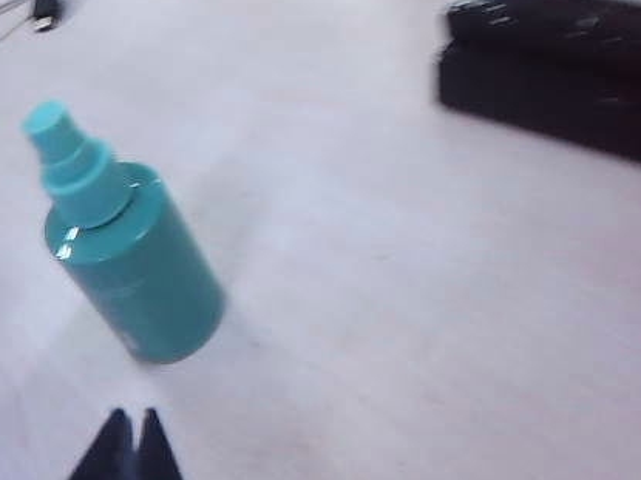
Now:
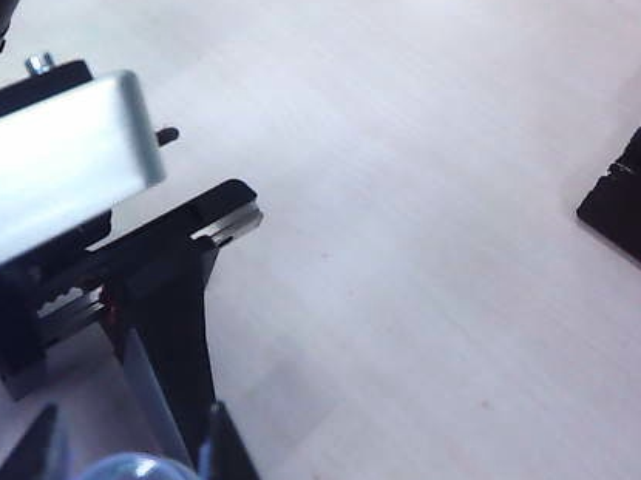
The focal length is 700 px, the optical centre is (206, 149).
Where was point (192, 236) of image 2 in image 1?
moved
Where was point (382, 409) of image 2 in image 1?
[306, 281]
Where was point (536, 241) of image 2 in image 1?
[412, 132]
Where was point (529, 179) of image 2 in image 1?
[401, 91]
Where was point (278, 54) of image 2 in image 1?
[199, 68]
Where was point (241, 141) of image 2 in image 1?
[178, 135]
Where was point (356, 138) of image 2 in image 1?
[265, 105]
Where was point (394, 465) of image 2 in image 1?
[319, 315]
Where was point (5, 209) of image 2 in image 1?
moved
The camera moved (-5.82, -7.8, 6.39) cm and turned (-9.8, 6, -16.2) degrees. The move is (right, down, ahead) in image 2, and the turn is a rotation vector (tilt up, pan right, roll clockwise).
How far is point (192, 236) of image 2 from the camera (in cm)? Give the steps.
In image 1: it moved, so can't triangulate
Estimated depth: about 20.1 cm
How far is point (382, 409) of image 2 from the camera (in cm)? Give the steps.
In image 1: (306, 281)
Lens distortion: small
Corrected for the turn = (306, 281) rotated by (9.8, -6, 16.2) degrees = (209, 172)
Parallax in y = 172 - 409 = -237 px
Pixels from centre = 172 - 149 = 23 px
Depth = (focal length * move down - pixels from centre * move ahead) / parallax = (700 * (-7.8) - 23 * 6.39) / (-237) = (-5460 - 146.97) / (-237) = -5606.97 / (-237) = 23.7 cm
